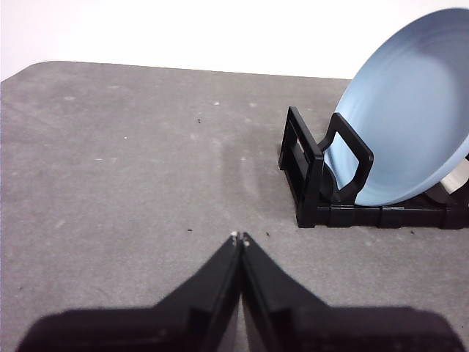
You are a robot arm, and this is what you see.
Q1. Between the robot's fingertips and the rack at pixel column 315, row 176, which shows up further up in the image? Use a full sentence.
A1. In the image, the rack at pixel column 315, row 176 appears further up.

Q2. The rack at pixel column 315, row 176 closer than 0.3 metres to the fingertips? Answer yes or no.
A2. Yes

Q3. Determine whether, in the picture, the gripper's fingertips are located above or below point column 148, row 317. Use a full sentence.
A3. In the picture, the gripper's fingertips are above point column 148, row 317.

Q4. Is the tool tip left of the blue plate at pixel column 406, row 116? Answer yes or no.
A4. Yes

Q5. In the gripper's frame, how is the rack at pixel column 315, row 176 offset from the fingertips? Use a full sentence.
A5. In the end effector's own frame, reaching the rack at pixel column 315, row 176 takes a move of 6.6 centimetres to the right, 3.0 centimetres down and 15.8 centimetres forward.

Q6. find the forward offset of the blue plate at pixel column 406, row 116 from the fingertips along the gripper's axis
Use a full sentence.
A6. Projected onto the approach axis, the distance from the fingertips to the blue plate at pixel column 406, row 116 comes to 22.7 centimetres.

